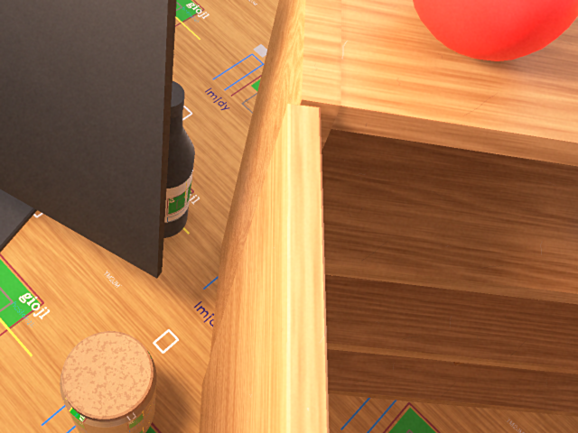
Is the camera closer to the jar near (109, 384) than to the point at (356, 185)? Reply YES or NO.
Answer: NO.
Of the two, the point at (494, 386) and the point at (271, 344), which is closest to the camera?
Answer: The point at (271, 344).
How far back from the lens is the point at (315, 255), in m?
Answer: About 0.239 m.
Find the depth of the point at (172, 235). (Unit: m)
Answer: About 0.763 m.
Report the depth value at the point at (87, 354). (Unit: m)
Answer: About 0.541 m.
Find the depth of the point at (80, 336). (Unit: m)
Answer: About 0.690 m.
